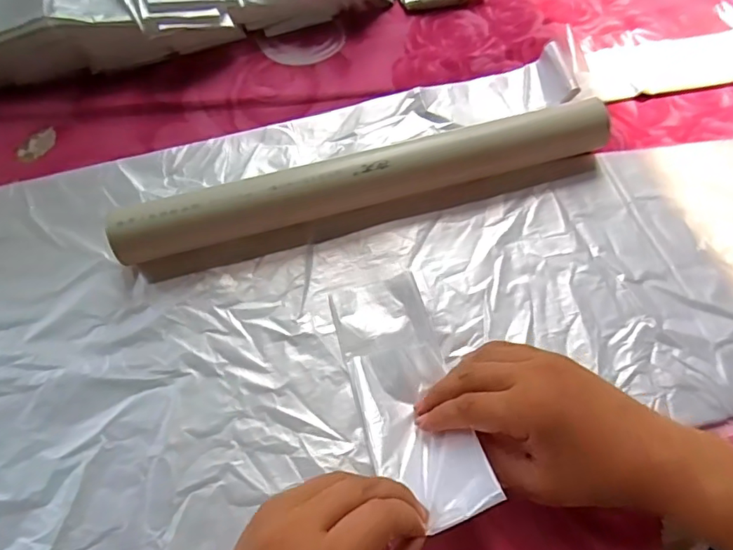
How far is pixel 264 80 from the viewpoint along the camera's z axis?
1.449 ft

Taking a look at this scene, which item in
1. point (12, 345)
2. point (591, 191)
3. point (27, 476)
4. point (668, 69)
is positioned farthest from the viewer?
point (668, 69)

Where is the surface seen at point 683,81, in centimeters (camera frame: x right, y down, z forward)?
(26.0, -15.9, 42.4)

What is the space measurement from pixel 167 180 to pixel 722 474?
393 millimetres

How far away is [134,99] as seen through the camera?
0.434 m

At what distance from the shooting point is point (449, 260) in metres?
0.364

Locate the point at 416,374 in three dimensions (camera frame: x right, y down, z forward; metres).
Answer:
(0.032, 0.064, 0.330)

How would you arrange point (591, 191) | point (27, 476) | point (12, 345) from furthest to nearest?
point (591, 191) > point (12, 345) > point (27, 476)

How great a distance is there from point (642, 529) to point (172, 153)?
408 mm

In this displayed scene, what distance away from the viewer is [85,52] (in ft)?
1.403

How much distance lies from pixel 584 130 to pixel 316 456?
29.3cm

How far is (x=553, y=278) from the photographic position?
35.8 centimetres

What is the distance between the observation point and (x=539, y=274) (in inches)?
14.13

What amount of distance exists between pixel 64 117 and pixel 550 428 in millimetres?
436

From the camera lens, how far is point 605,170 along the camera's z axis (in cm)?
39.0

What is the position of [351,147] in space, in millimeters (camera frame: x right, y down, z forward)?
(-12, -100, 407)

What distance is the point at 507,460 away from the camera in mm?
279

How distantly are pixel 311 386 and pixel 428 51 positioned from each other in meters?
0.302

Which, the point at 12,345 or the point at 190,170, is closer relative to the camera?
the point at 12,345

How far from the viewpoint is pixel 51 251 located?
374 mm

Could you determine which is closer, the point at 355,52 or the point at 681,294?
the point at 681,294

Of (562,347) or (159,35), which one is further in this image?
(159,35)

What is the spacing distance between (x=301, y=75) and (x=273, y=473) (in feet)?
1.050
